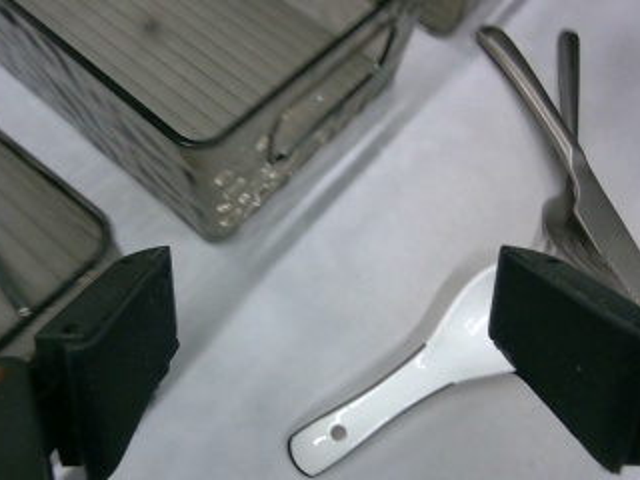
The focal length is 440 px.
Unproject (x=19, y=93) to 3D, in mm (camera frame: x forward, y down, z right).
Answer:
(220, -78, -159)

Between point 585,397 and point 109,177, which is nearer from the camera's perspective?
point 585,397

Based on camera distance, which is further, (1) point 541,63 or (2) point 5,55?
(1) point 541,63

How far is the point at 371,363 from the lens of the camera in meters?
0.187

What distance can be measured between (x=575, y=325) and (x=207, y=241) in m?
0.159

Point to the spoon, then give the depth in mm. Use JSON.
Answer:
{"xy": [417, 373], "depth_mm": 176}

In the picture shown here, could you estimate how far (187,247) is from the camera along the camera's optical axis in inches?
7.79

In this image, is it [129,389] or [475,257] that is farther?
[475,257]

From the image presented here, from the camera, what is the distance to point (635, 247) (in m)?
0.210

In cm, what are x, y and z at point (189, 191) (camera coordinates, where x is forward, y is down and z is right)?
(16.2, -1.8, -5.0)

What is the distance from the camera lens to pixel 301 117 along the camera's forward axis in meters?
0.174

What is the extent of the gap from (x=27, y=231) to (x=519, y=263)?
0.654ft

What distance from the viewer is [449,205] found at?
0.225 meters

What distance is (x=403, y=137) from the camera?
240 millimetres

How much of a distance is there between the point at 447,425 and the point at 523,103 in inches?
7.46

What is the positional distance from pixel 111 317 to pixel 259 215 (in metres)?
0.144

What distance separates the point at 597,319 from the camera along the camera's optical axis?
7.0 cm

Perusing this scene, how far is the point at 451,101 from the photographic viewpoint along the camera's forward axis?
0.256 metres
